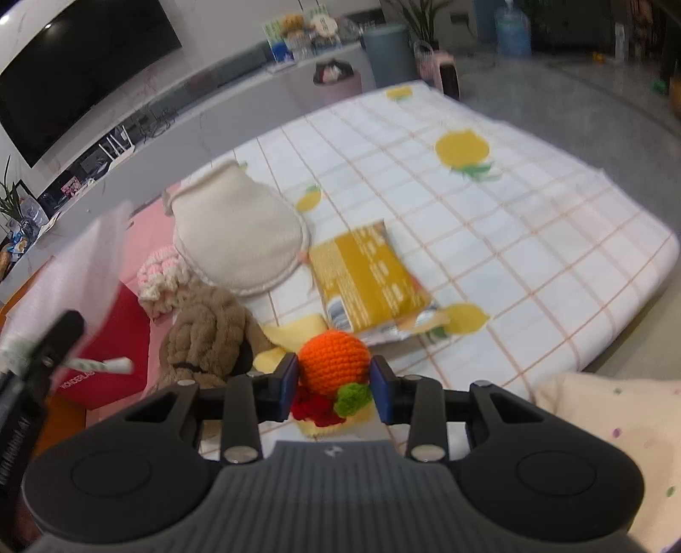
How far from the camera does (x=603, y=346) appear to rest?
0.591 ft

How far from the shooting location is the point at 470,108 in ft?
3.835

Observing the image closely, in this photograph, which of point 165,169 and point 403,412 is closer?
point 403,412

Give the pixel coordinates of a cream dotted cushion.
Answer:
(617, 426)

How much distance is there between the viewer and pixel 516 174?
300 mm

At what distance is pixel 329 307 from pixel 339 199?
163 mm

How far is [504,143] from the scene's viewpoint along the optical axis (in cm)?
34.0

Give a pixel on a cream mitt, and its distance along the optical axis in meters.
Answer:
(238, 238), 0.290 meters

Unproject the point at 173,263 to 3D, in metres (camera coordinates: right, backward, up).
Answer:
(-0.181, -0.325, 0.026)

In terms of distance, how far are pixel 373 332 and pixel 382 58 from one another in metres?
1.539

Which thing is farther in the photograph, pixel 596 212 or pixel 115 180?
pixel 115 180

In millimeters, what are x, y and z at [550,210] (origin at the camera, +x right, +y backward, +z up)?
(213, -257, 74)

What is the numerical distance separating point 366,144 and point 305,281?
9.26 inches

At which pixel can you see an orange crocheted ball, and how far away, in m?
(334, 362), 0.128 m

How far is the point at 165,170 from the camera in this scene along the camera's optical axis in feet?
4.750

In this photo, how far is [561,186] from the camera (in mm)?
272

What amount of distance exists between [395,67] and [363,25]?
48.9 cm

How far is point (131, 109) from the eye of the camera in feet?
4.321

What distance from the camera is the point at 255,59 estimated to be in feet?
4.635

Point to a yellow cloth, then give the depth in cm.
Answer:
(294, 336), 24.7 cm

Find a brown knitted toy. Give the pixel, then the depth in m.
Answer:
[209,332], 0.226 m

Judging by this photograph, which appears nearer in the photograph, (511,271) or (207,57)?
(511,271)

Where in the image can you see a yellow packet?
(366, 281)
